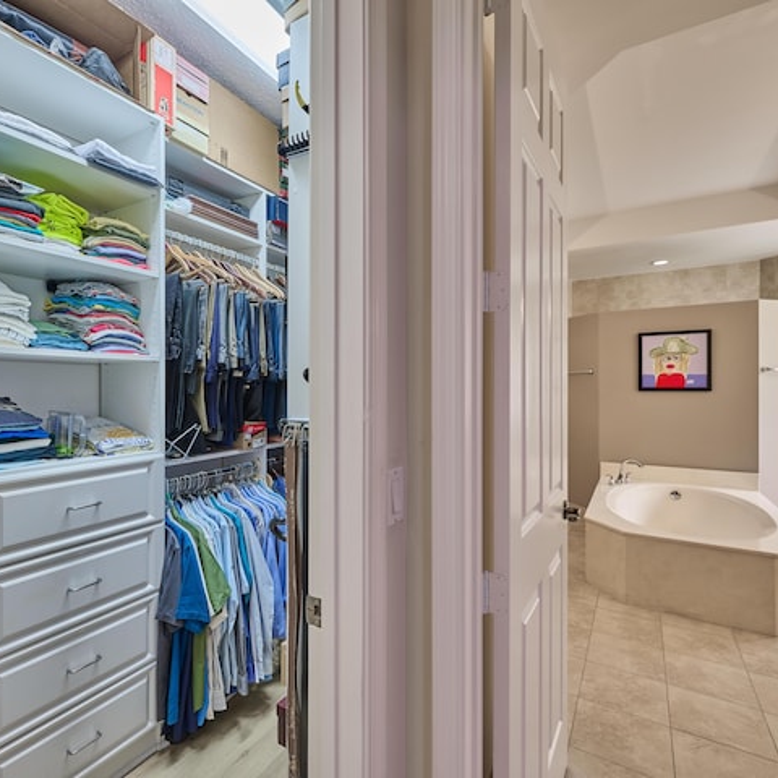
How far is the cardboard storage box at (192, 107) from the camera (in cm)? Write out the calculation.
Opposite edges: (176, 86), (208, 135)
Real span ≈ 23.6 cm
Apparent span = √((208 − 176)² + (135 − 86)²) = 59 px
Focal length ≈ 500 px
Distance = focal length × real span / apparent span = 500 × 23.6 / 59 = 200.0 cm
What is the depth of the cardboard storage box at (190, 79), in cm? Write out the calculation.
Opposite edges: (178, 56), (208, 103)
Real span ≈ 22.3 cm
Apparent span = √((208 − 178)² + (103 − 56)²) = 56 px
Distance = focal length × real span / apparent span = 500 × 22.3 / 56 = 199.1 cm
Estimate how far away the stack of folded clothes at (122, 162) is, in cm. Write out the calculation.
Opposite edges: (80, 144), (161, 184)
Real span ≈ 30.4 cm
Apparent span = √((161 − 80)² + (184 − 144)²) = 90 px
Distance = focal length × real span / apparent span = 500 × 30.4 / 90 = 168.9 cm
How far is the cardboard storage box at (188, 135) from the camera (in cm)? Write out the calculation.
Opposite edges: (171, 129), (209, 140)
Real span ≈ 15.8 cm
Apparent span = √((209 − 171)² + (140 − 129)²) = 40 px
Distance = focal length × real span / apparent span = 500 × 15.8 / 40 = 197.5 cm
